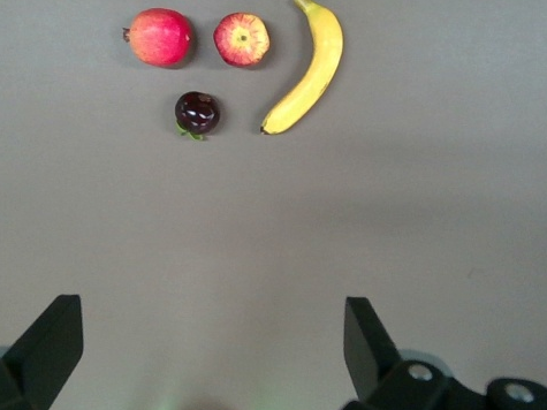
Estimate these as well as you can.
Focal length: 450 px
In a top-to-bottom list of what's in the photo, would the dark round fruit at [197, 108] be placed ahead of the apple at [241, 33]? no
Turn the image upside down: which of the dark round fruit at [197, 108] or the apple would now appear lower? the apple
